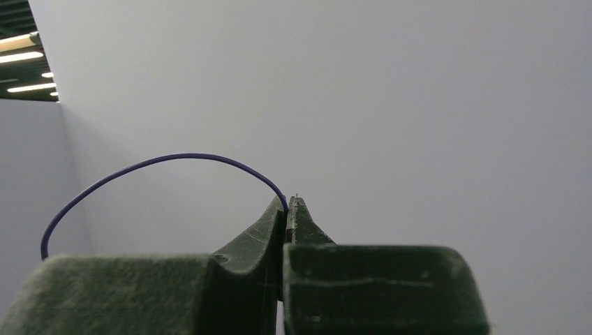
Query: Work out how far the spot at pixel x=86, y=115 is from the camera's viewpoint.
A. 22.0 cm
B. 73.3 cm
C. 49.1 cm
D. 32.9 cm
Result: B
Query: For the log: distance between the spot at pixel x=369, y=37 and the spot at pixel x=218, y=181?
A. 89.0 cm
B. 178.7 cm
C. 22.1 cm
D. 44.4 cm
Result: D
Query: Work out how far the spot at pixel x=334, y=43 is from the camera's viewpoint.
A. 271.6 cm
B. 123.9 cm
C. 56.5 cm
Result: C
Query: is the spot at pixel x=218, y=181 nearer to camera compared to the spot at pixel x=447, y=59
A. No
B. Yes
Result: A
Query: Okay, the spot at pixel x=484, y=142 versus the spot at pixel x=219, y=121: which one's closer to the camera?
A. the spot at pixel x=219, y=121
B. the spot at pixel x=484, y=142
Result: B
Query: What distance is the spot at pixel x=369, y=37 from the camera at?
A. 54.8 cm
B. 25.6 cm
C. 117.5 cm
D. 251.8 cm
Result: A
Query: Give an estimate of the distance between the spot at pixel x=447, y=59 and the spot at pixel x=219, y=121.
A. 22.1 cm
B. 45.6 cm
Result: B
